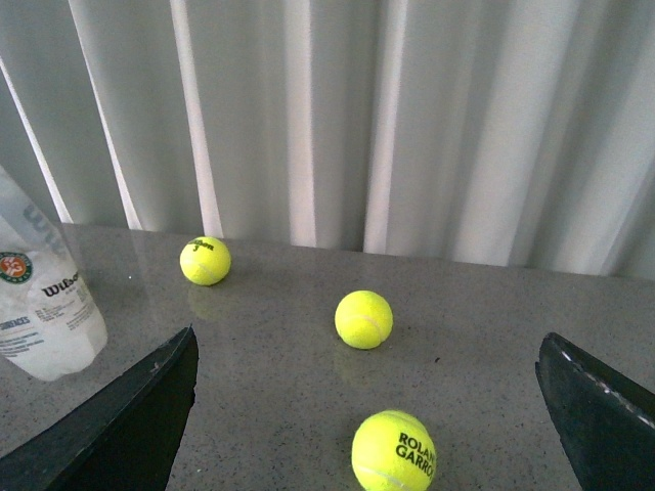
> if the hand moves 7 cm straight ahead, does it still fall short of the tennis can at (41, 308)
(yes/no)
yes
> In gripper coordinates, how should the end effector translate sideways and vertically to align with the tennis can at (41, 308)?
left 24 cm, then down 13 cm
